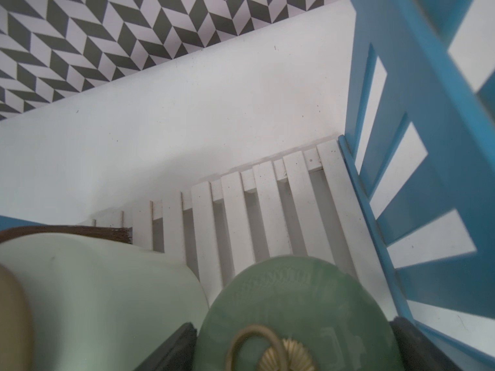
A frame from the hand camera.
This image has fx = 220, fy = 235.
Distance from the claw tips to the blue side fence seen at 487,133 is estimated at 0.09 meters.
